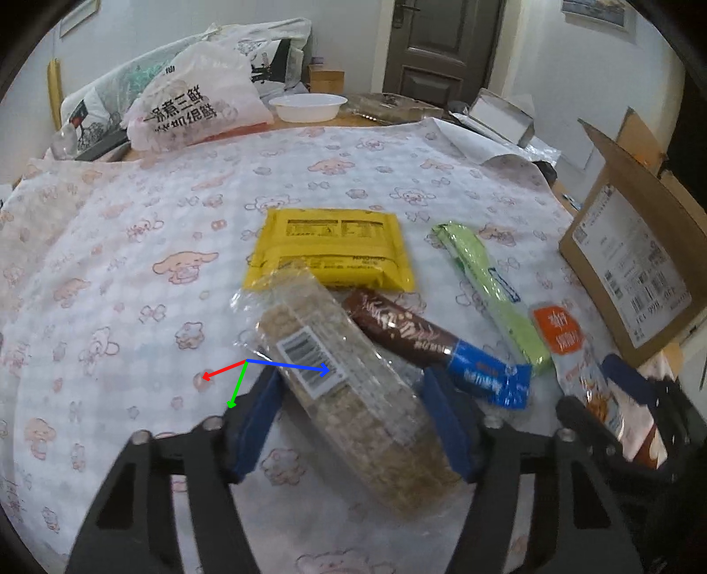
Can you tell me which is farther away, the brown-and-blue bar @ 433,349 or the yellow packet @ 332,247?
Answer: The yellow packet.
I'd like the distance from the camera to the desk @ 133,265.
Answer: 16.2 centimeters.
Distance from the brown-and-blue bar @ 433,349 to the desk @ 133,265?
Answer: 22.3 centimeters.
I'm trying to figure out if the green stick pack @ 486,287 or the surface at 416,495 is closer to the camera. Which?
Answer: The surface at 416,495.
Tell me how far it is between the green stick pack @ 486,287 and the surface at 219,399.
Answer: 17.1 centimeters.
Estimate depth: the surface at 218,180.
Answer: 24.2 centimeters.
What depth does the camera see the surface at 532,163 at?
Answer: 30.2 centimeters.
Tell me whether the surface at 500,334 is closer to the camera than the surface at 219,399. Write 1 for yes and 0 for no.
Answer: 0
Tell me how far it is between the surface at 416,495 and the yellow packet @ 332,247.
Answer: 13.9 centimeters.
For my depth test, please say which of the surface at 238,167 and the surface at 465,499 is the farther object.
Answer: The surface at 238,167.
